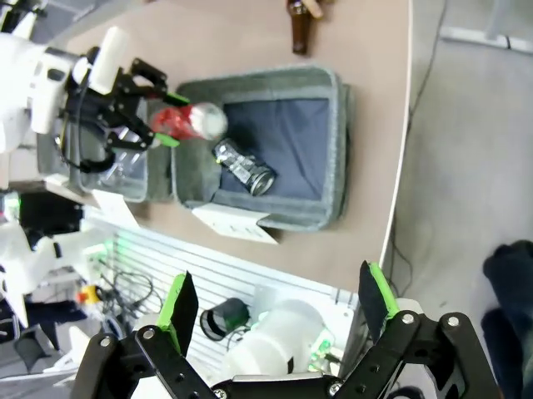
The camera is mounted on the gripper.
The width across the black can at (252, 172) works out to 5 cm.
